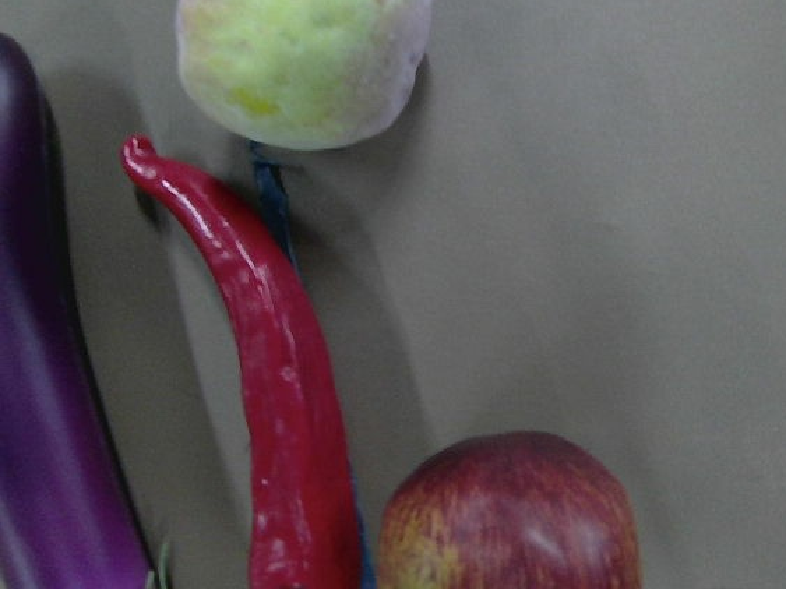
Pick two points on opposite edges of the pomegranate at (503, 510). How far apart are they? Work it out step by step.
Real size ≈ 6.5 cm
Edges: (386, 510), (631, 510)
Size in pixels = 631 − 386 = 245 px
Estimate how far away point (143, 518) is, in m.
0.222
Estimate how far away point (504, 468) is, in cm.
16.2
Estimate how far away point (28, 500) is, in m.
0.200
